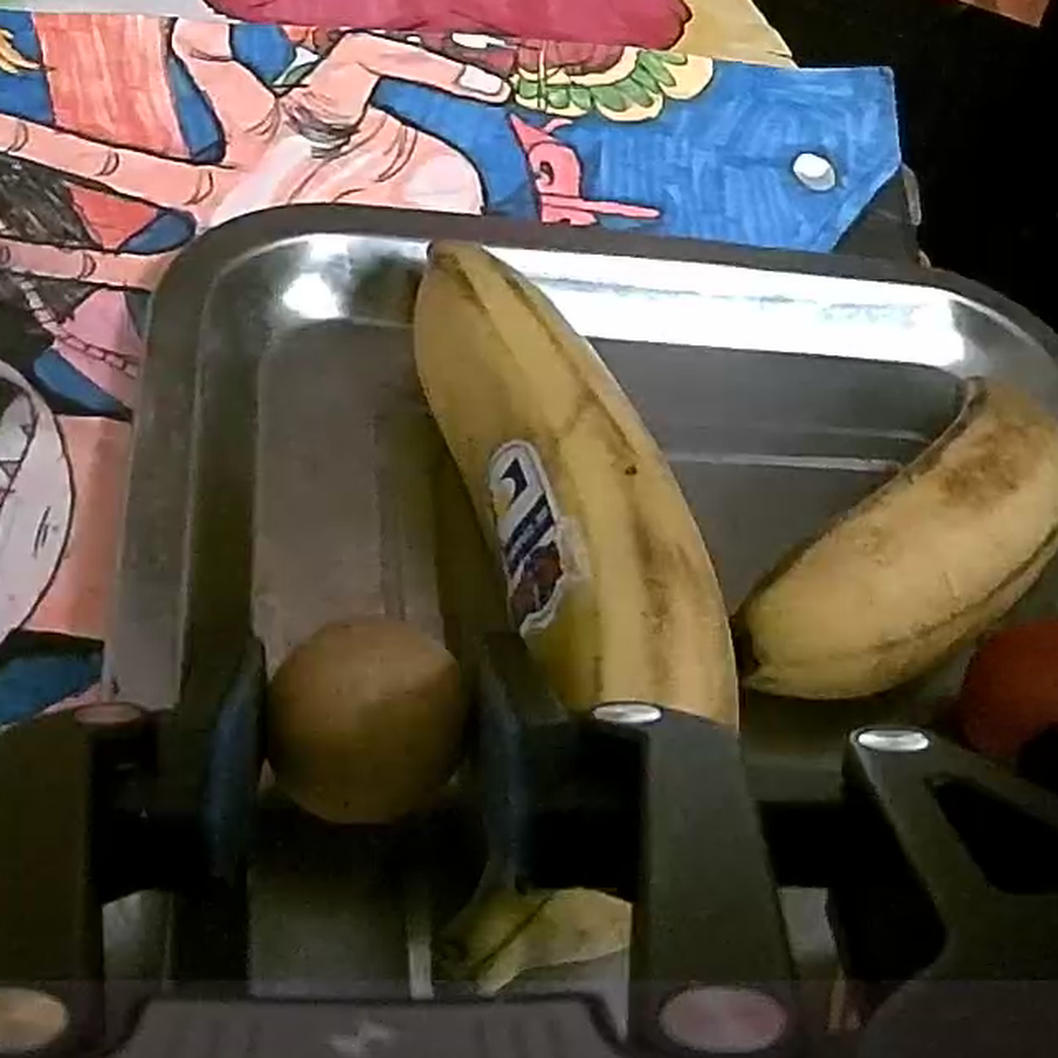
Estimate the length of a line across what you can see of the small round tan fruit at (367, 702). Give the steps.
Actual size ≈ 2.4 cm
Edges: (367, 617), (367, 824)
Apparent size = 824 - 617 = 207 px
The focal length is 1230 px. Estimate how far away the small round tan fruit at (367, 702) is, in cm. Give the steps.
Depth = focal length * actual size / apparent size = 1230 * 2.4 / 207 = 14.3 cm
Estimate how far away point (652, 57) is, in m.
0.290
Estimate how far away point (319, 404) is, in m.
0.221
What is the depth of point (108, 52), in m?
0.278
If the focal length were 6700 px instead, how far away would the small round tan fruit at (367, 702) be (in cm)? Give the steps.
Depth = focal length * actual size / apparent size = 6700 * 2.4 / 207 = 77.7 cm
